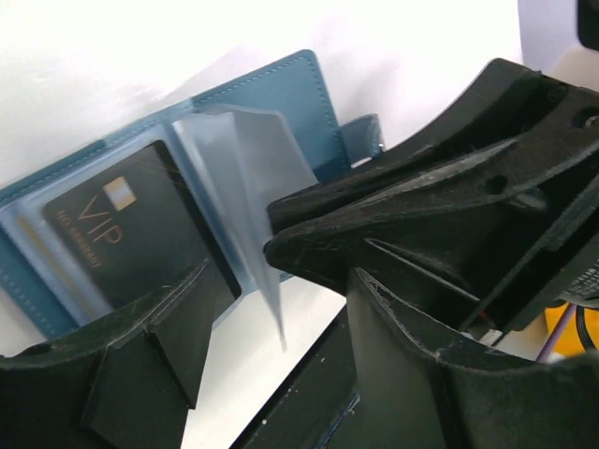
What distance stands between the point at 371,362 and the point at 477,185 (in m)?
0.07

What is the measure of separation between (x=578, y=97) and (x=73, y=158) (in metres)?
0.18

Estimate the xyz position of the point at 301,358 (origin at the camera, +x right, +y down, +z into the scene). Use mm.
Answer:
(1, 88, 264)

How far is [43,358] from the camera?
6.3cm

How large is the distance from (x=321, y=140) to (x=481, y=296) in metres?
0.10

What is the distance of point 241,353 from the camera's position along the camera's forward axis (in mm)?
224

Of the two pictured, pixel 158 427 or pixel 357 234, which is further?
pixel 357 234

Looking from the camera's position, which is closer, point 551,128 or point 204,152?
point 551,128

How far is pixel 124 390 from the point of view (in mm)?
72

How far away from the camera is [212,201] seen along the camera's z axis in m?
0.19

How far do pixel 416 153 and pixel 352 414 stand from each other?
222mm

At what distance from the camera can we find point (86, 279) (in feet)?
0.51

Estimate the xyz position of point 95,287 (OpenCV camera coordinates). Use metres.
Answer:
(-0.080, 0.025, 0.157)

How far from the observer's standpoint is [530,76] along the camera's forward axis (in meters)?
0.16

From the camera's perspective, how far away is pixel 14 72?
0.448 feet

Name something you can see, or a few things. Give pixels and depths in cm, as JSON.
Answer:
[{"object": "card holder", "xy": [295, 90], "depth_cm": 20.3}]

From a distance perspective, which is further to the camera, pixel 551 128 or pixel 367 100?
pixel 367 100

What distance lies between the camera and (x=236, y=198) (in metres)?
0.18
